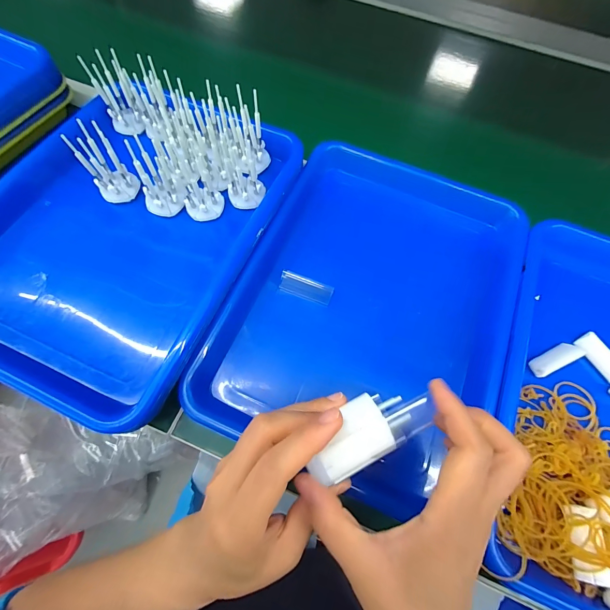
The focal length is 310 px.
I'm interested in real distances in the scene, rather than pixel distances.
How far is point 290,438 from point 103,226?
0.291 meters

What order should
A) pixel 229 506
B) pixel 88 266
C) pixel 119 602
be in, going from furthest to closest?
pixel 88 266
pixel 119 602
pixel 229 506

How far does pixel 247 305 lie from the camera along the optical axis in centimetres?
30.3

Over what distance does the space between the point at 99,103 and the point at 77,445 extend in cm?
62.1

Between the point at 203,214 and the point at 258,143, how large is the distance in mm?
98

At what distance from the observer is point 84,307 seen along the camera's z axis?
0.923ft

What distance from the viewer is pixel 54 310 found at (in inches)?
10.88

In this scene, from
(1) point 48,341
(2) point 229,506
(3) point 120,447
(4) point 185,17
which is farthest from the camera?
(4) point 185,17

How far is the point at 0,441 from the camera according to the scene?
0.572m

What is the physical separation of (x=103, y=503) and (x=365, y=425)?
0.749 m

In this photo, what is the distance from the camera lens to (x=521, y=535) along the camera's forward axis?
0.225 meters

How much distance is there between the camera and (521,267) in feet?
1.006

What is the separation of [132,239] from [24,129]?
0.619ft

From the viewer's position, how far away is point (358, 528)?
17.2 cm

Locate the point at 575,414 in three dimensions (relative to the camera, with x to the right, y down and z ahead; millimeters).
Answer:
(242, 98, 280)

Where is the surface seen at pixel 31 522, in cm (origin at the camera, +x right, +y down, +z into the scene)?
(-48.9, 38.9, 55.9)

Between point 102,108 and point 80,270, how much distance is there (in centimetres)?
19.4

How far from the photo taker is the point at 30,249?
0.303 metres

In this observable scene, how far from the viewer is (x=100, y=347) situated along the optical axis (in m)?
0.268

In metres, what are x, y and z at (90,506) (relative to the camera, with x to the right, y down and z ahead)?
(-0.439, 0.412, 0.640)

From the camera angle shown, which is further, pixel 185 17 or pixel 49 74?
pixel 185 17

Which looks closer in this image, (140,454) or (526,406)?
(526,406)

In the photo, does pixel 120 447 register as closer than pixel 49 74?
No
